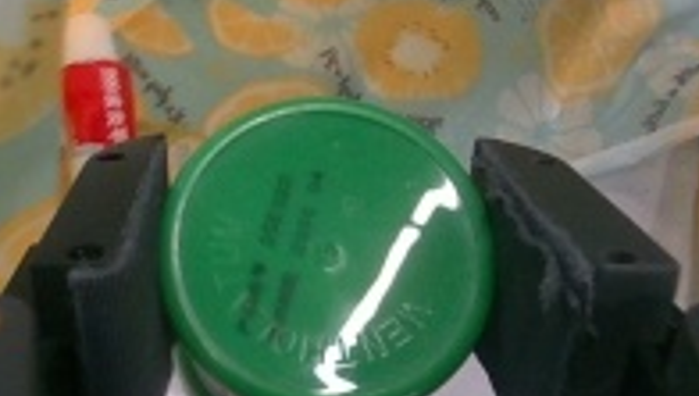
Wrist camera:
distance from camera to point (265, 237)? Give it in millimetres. 99 millimetres
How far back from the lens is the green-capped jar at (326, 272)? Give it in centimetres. 9.8 centimetres
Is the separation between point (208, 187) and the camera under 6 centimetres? No
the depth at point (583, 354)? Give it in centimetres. 8.4 centimetres
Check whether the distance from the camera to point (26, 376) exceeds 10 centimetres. No
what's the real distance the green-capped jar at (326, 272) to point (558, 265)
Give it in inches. 1.1 inches
